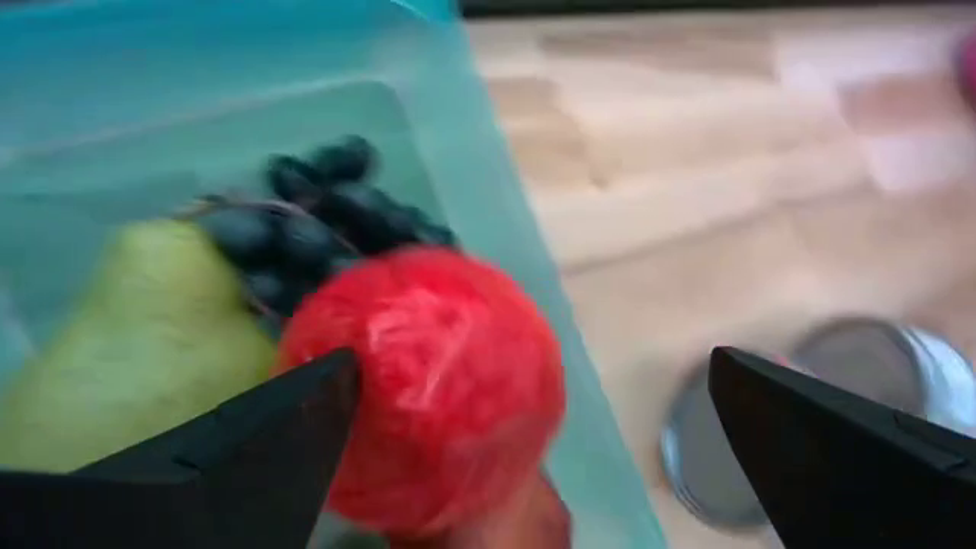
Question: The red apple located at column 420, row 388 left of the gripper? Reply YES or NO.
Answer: YES

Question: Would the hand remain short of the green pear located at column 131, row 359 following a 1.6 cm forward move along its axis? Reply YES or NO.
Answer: YES

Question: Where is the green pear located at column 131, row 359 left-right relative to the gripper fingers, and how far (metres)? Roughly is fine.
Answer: 0.11 to the left

